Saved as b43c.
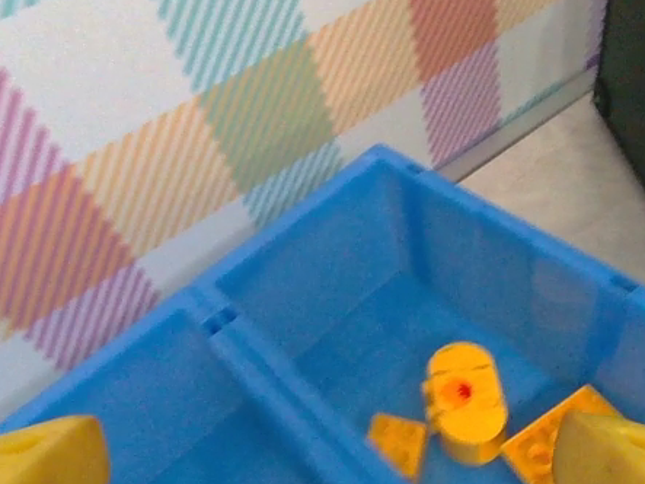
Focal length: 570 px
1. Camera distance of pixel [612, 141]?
481 millimetres
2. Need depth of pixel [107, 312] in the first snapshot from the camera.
410 millimetres
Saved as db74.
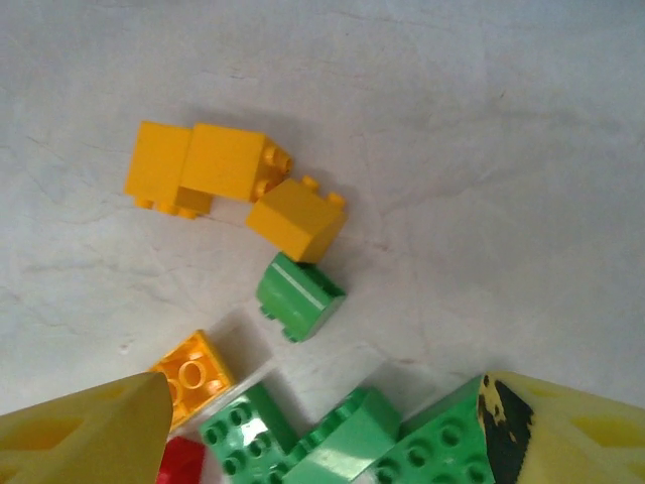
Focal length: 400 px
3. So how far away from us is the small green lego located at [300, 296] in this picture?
170 millimetres
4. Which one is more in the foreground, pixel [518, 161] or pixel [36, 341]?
pixel [518, 161]
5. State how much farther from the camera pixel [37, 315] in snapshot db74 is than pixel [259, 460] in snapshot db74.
68 millimetres
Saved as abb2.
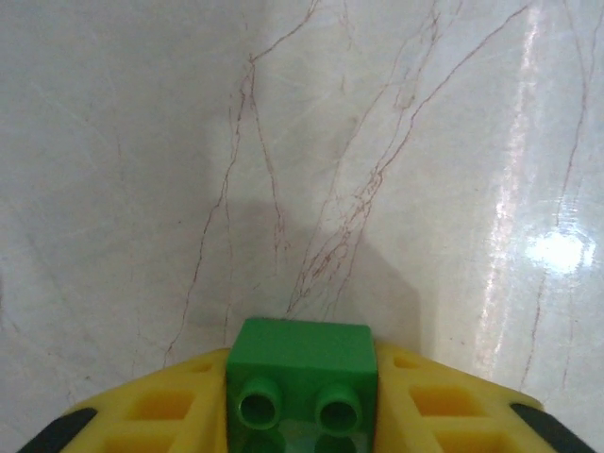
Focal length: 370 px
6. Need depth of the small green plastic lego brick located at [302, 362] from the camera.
77 millimetres
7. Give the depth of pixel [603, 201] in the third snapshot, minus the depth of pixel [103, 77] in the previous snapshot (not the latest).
-170 millimetres
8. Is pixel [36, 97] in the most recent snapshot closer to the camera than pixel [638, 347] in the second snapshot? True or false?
true
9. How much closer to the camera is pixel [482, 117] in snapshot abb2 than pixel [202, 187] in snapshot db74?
108 millimetres
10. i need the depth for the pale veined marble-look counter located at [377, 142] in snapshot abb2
81 millimetres
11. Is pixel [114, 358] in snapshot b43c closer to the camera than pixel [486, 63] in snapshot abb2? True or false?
false
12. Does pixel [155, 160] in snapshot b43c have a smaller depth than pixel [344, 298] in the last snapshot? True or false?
false
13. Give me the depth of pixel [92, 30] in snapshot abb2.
84 millimetres
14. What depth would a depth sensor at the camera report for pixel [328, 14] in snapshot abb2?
77 millimetres
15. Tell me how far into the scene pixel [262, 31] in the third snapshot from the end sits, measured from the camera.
364 millimetres
